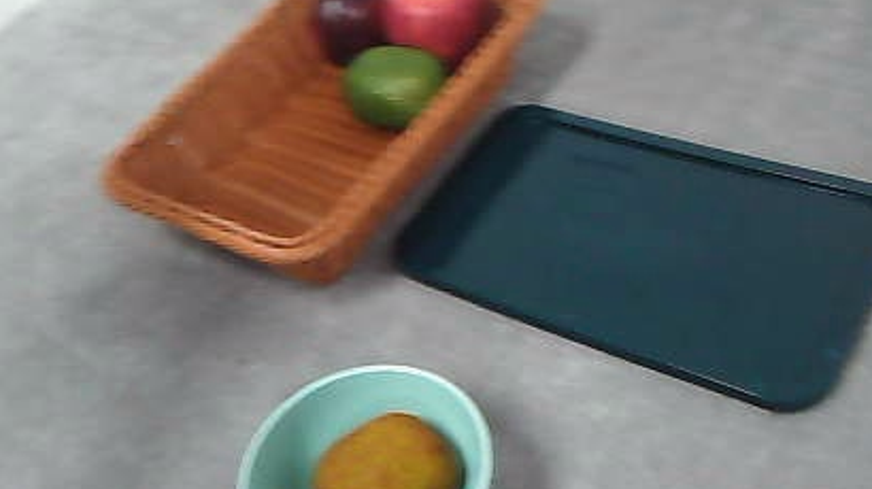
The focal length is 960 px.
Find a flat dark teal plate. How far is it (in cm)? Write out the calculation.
Location: (658, 249)
Edges: (453, 167), (870, 313)
Span in the image = sqrt((870 - 453)**2 + (313 - 167)**2) = 442 px
Actual span ~ 26.9 cm
Distance from the camera = focal length * actual span / span in the image = 960 * 26.9 / 442 = 58.4 cm
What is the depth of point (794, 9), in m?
0.67
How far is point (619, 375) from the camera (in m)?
0.52
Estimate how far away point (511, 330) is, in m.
0.55
